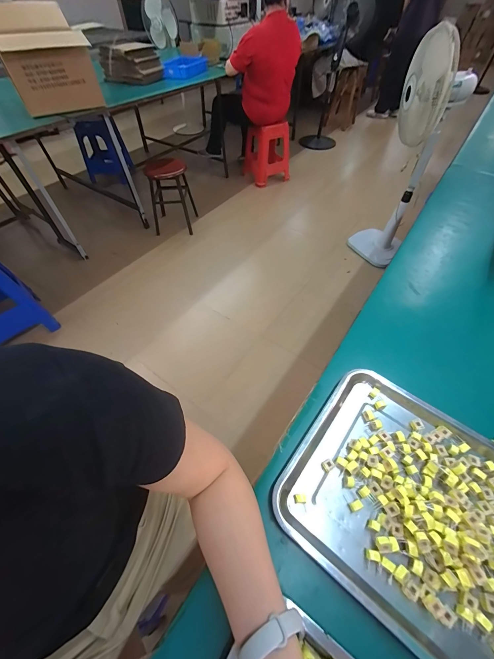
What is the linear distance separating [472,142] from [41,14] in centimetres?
264.7

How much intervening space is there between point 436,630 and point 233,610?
9.59 inches

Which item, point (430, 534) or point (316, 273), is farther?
point (316, 273)

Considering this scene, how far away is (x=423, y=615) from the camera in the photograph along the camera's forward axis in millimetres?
309

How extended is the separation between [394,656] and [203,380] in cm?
107.9

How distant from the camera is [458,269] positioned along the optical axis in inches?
26.18

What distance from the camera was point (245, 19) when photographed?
6.301 ft

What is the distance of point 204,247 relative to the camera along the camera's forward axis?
1.842 m

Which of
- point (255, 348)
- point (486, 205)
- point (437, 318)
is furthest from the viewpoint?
point (255, 348)

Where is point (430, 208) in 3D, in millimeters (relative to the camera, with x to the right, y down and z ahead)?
(585, -386, 836)

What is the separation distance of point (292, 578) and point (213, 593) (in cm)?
9.8

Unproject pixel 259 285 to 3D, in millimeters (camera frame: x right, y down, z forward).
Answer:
(77, -271, 1620)

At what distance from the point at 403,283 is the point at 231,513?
1.979 ft

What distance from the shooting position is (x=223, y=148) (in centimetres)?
236.0

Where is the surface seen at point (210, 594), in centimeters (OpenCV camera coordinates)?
(-4.4, 31.5, 31.1)

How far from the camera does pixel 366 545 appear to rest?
345 millimetres

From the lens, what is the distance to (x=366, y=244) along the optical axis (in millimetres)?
1716

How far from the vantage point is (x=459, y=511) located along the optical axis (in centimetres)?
35.4

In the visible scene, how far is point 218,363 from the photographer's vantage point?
1.348m

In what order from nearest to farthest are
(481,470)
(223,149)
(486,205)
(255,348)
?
(481,470), (486,205), (255,348), (223,149)

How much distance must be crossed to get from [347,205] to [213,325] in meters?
1.571

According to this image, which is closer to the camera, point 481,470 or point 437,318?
point 481,470
